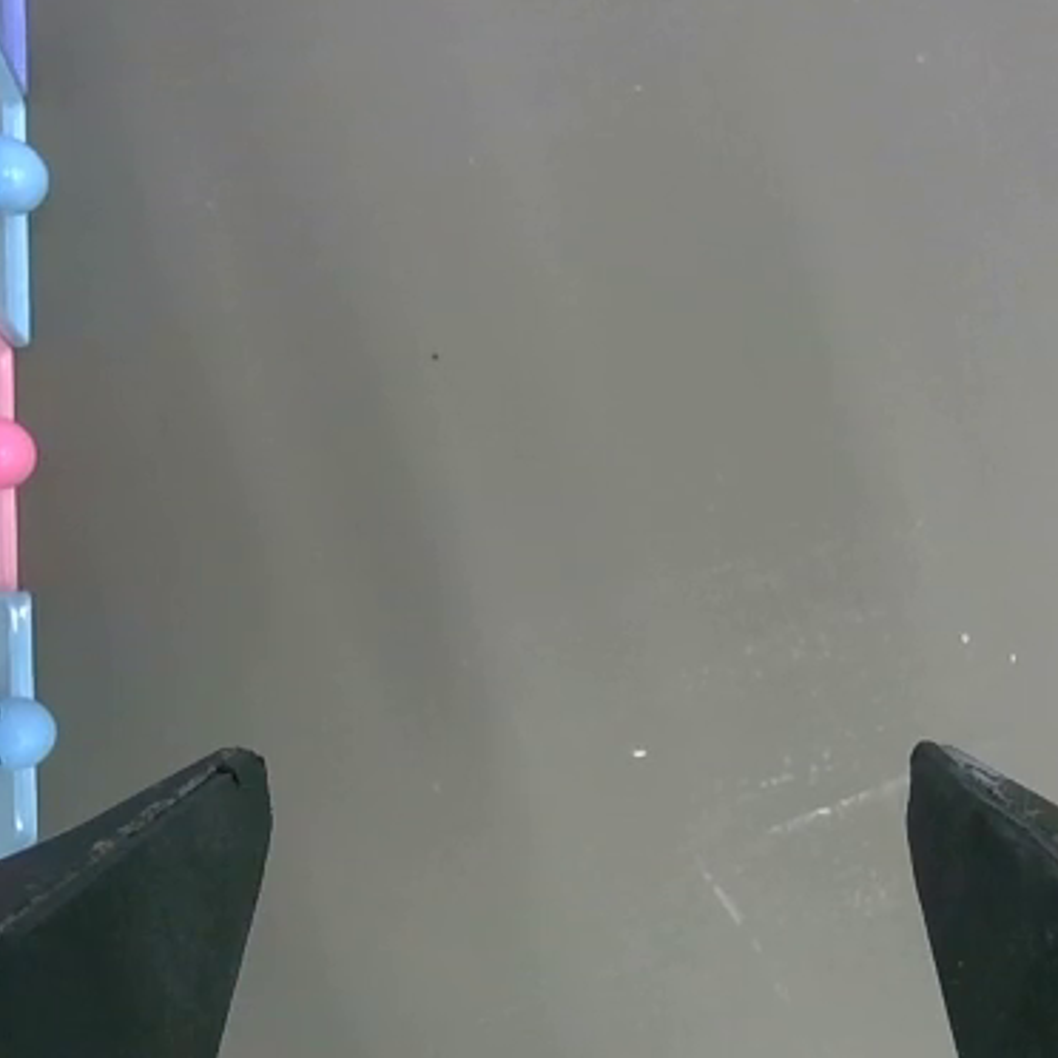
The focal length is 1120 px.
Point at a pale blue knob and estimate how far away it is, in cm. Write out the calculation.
Position in the image: (12, 174)
Endpoints: (12, 137), (12, 211)
Span in the image = 211 − 137 = 74 px
True span ≈ 1.8 cm
Depth = focal length × true span ÷ span in the image = 1120 × 1.8 ÷ 74 = 27.2 cm
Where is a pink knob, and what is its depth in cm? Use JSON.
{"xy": [1, 447], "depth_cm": 28.3}
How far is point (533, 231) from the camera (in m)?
0.364
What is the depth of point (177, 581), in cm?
33.5
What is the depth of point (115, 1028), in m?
0.104
